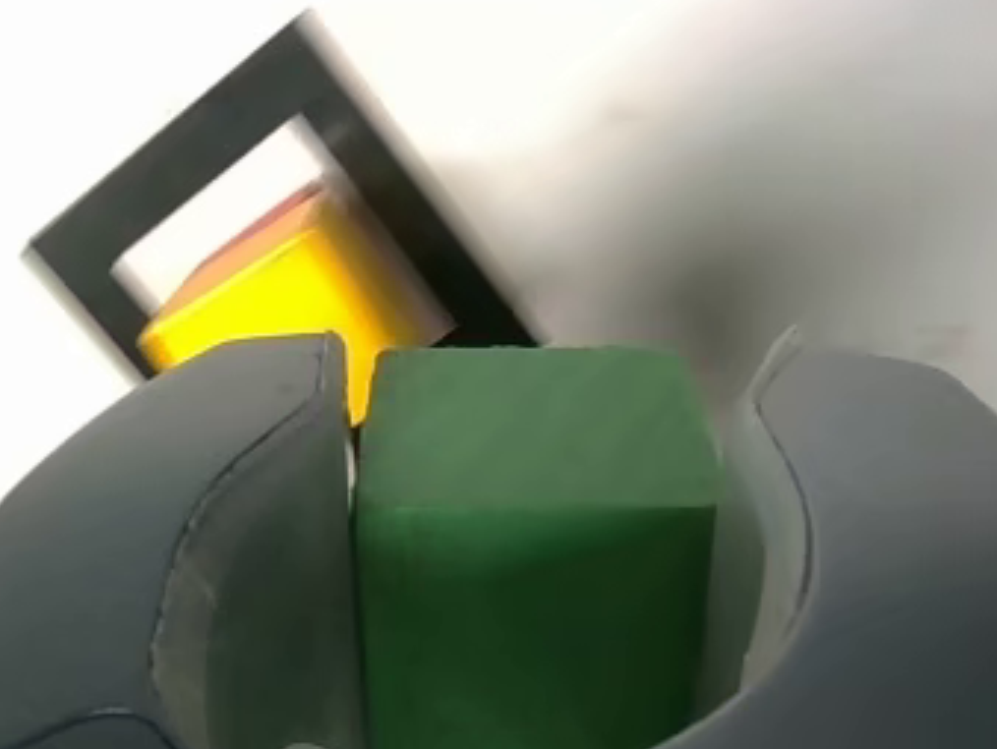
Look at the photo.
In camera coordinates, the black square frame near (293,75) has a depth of 11 in.
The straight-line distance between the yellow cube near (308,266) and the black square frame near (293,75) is 2 in.
